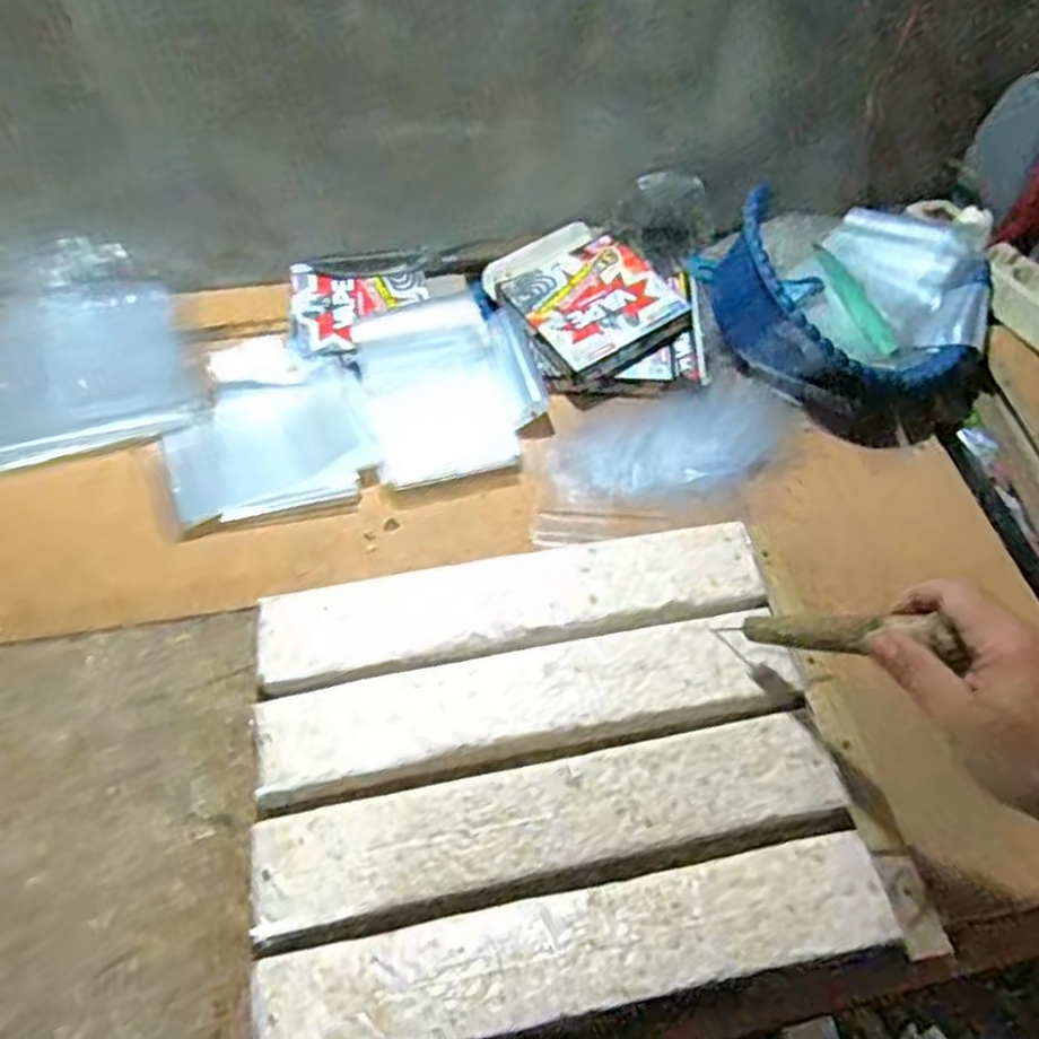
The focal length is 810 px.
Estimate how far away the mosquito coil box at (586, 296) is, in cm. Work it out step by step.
Edges: (545, 235), (636, 362)
Actual span: about 15.7 cm
Apparent span = sqrt((636 - 545)^2 + (362 - 235)^2) = 156 px
Depth = focal length * actual span / apparent span = 810 * 15.7 / 156 = 81.5 cm
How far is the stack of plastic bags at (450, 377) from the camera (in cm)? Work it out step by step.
Edges: (435, 298), (476, 474)
Actual span: about 17.0 cm
Apparent span = sqrt((476 - 435)^2 + (474 - 298)^2) = 181 px
Depth = focal length * actual span / apparent span = 810 * 17.0 / 181 = 76.1 cm
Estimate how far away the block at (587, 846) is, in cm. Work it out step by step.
Edges: (251, 891), (831, 769)
Actual span: about 38.2 cm
Apparent span = sqrt((831 - 251)^2 + (891 - 769)^2) = 593 px
Depth = focal length * actual span / apparent span = 810 * 38.2 / 593 = 52.2 cm
